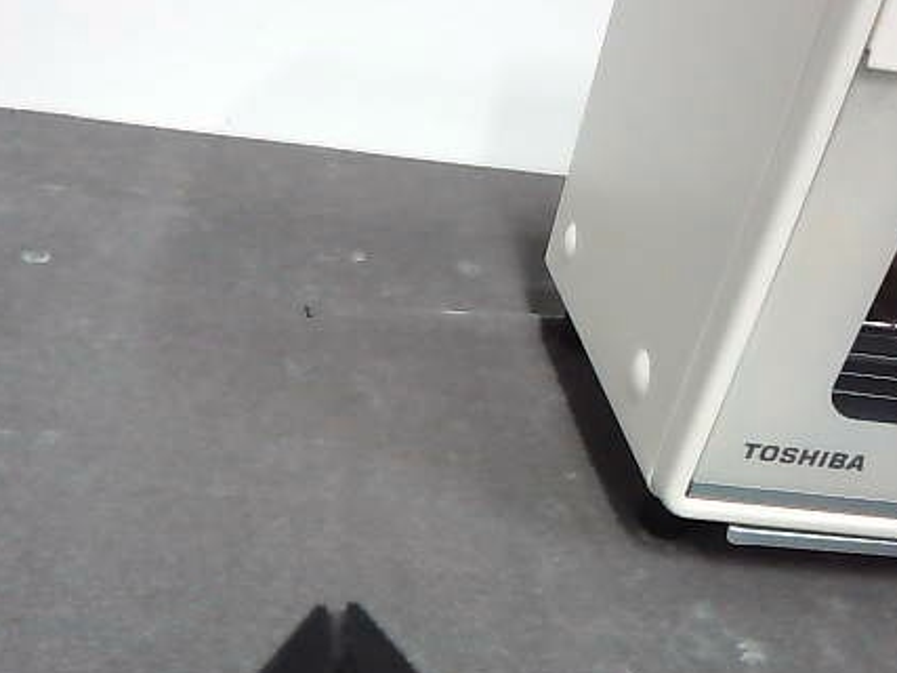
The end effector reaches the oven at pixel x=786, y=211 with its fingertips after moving 125 millimeters right, 27 millimeters up and 166 millimeters forward.
